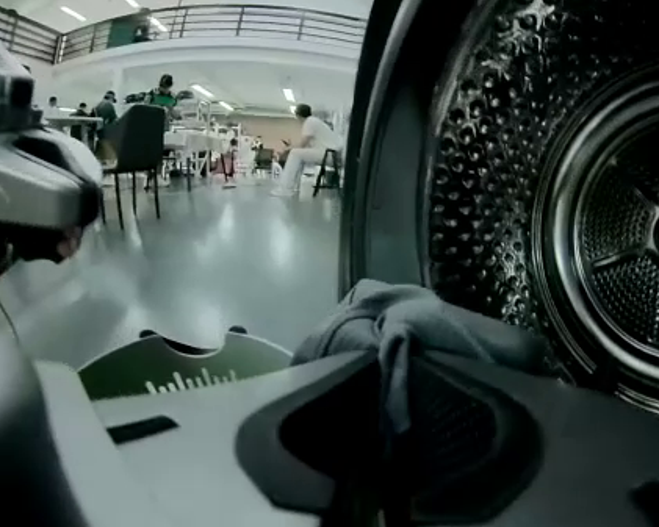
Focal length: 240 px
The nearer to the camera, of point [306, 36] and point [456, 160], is point [456, 160].
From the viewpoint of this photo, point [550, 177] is 0.317 metres away.
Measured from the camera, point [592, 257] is 0.279 metres away.
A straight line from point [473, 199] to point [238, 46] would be 5.651 metres long.
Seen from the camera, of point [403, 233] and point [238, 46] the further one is point [238, 46].
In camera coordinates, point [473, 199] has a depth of 0.352 metres.
